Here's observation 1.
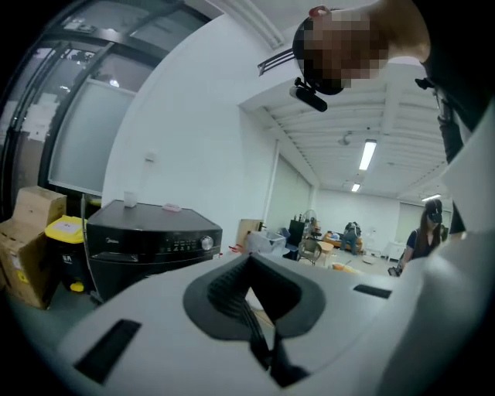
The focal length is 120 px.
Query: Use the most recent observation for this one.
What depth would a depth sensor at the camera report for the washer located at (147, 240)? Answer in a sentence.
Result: The distance from the camera to the washer located at (147, 240) is 0.32 m.
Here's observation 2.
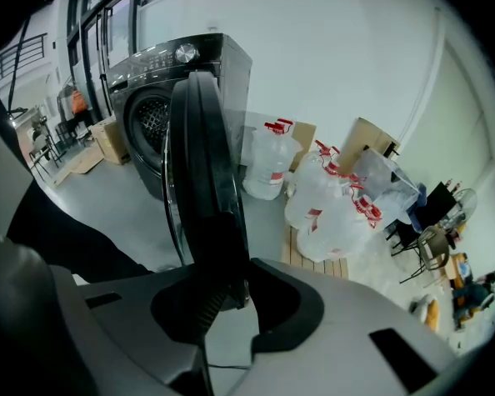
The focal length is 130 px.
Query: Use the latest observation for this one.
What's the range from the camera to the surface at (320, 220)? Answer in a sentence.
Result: The surface at (320, 220) has a depth from the camera of 0.62 m.
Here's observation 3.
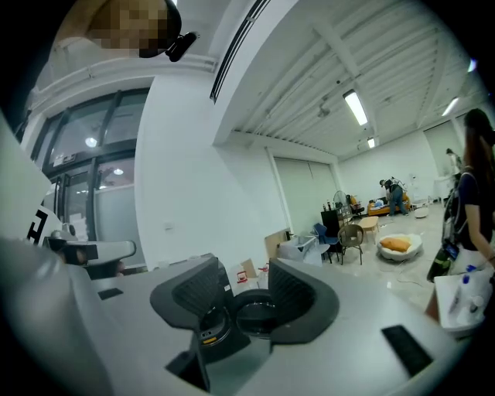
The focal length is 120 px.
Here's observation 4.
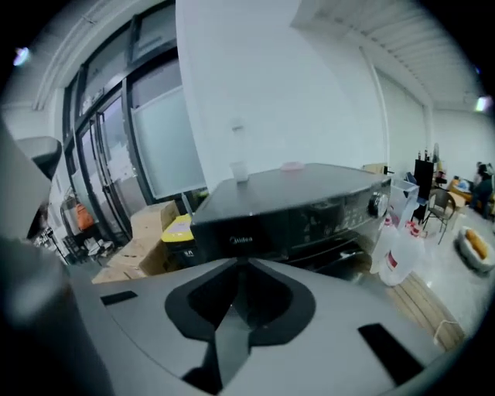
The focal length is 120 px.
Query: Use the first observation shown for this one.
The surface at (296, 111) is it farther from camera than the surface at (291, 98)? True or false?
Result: true
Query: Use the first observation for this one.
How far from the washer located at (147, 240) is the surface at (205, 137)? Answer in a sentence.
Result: As the crow flies, the surface at (205, 137) to the washer located at (147, 240) is 1.22 m.
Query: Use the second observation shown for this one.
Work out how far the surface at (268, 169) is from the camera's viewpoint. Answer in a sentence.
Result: Measured from the camera, the surface at (268, 169) is 0.75 m away.
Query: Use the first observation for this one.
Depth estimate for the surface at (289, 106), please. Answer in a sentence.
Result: Along the camera's viewing axis, the surface at (289, 106) is 1.50 m out.
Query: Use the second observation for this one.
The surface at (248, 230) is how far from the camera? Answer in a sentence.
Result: The distance between the camera and the surface at (248, 230) comes out to 0.75 m.
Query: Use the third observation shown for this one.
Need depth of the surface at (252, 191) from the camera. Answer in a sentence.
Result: The surface at (252, 191) is at a depth of 1.88 m.
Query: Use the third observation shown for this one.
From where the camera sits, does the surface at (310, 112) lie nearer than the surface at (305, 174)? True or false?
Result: true
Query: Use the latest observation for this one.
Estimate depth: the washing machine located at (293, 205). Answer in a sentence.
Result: In camera coordinates, the washing machine located at (293, 205) has a depth of 0.21 m.
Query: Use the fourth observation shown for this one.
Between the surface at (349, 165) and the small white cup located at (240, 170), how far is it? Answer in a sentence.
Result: Measured in 3D, the distance from the small white cup located at (240, 170) to the surface at (349, 165) is 1.23 m.
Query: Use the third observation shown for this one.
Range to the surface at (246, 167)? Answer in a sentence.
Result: Seen from the camera, the surface at (246, 167) lies at a depth of 1.92 m.
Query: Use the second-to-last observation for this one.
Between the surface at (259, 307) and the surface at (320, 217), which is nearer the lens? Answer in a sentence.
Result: In the comparison between the surface at (320, 217) and the surface at (259, 307), the closer to the camera is the surface at (259, 307).
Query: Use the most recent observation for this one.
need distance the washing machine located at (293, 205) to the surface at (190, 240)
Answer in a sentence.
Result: Between the washing machine located at (293, 205) and the surface at (190, 240), the distance is 0.81 m.
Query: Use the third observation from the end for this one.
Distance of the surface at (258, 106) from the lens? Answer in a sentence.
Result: The photo places the surface at (258, 106) at a depth of 0.91 m.
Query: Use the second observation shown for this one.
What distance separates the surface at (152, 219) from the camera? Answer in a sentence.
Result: The camera sees the surface at (152, 219) at a depth of 0.69 m.
